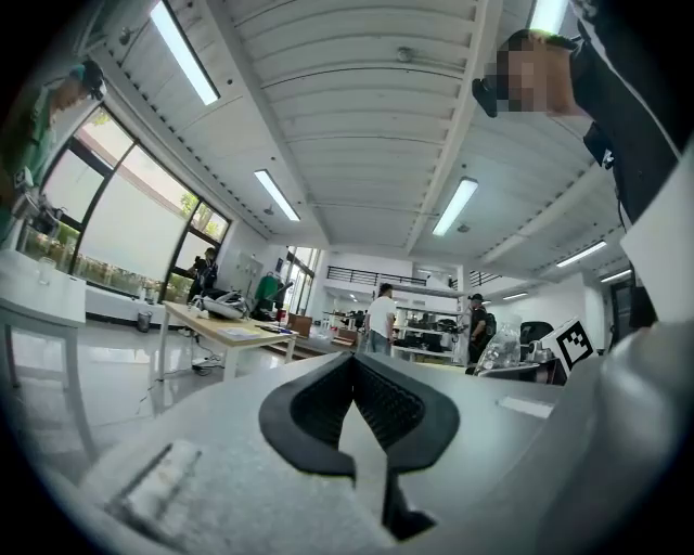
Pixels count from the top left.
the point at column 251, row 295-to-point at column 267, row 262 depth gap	0.98 meters
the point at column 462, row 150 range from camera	1.30 meters
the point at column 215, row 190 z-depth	2.38 meters
